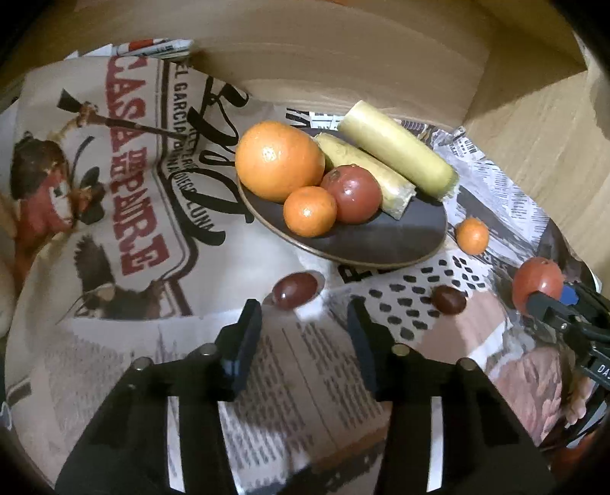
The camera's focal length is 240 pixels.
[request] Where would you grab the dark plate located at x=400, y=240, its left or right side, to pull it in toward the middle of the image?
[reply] left
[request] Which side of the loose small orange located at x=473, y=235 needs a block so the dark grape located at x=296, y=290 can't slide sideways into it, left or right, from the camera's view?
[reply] left
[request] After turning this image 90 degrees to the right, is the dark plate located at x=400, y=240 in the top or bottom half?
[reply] bottom
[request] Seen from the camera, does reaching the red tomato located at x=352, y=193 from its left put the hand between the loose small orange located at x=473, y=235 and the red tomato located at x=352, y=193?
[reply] no
